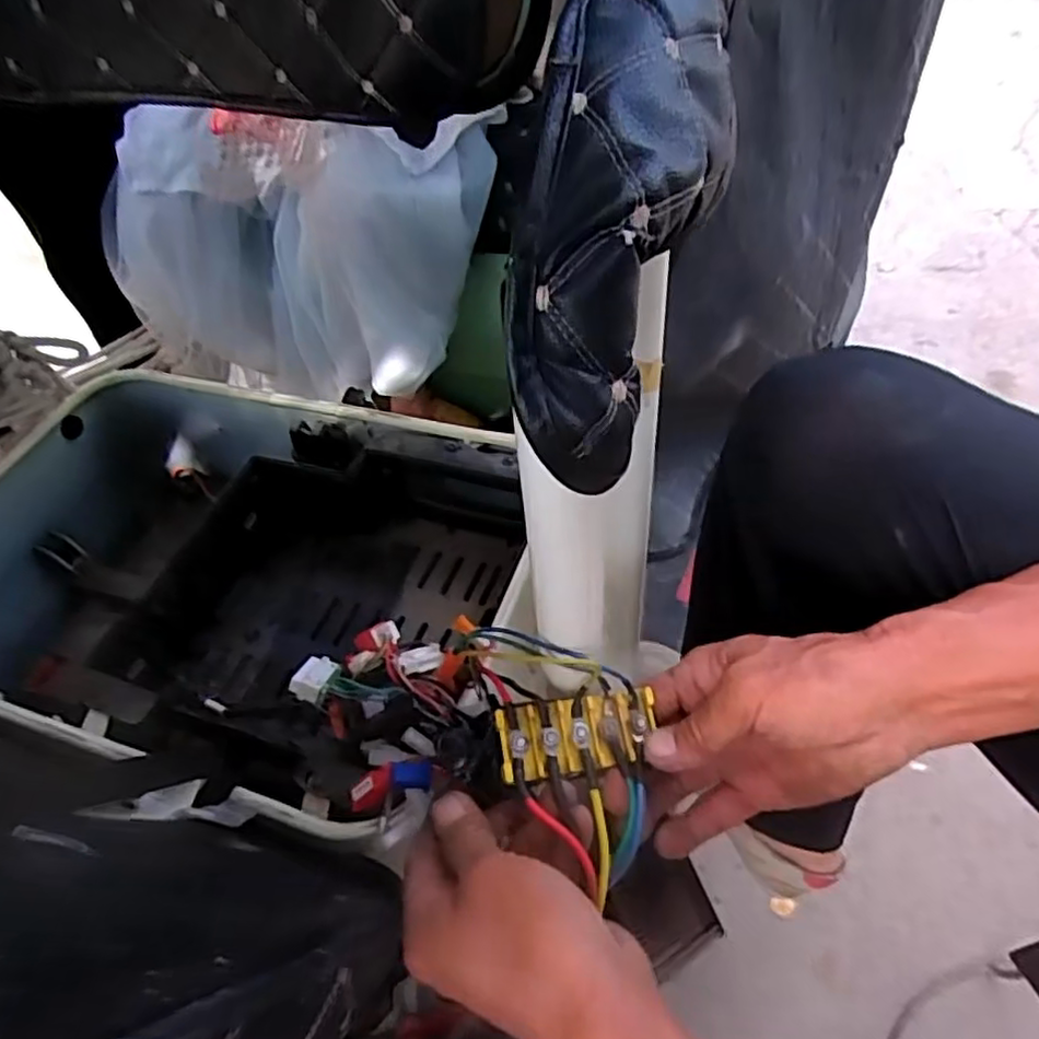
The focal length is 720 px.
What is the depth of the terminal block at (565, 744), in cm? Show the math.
Edges: (500, 748), (656, 725)
Actual size ≈ 8.2 cm
Size in pixels = √((656 - 500)² + (748 - 725)²) = 158 px
Depth = focal length · actual size / size in pixels = 720 · 8.2 / 158 = 37.4 cm
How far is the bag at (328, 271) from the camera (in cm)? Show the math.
Edges: (102, 243), (476, 243)
Actual size ≈ 37.1 cm
Size in pixels = 476 - 102 = 374 px
Depth = focal length · actual size / size in pixels = 720 · 37.1 / 374 = 71.4 cm
